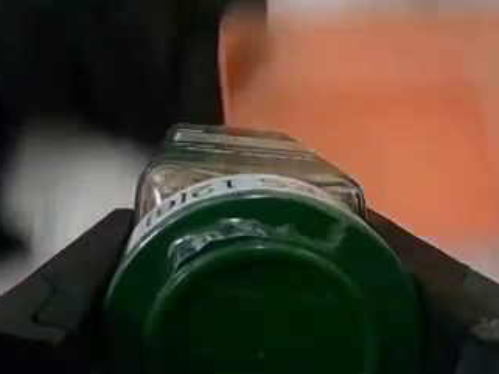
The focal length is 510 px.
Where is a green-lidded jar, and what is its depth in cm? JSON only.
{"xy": [263, 323], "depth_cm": 6.5}
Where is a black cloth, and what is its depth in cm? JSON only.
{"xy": [81, 42], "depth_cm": 29.7}
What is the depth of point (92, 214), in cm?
29.9
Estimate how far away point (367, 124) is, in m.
0.32
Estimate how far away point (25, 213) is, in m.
0.30
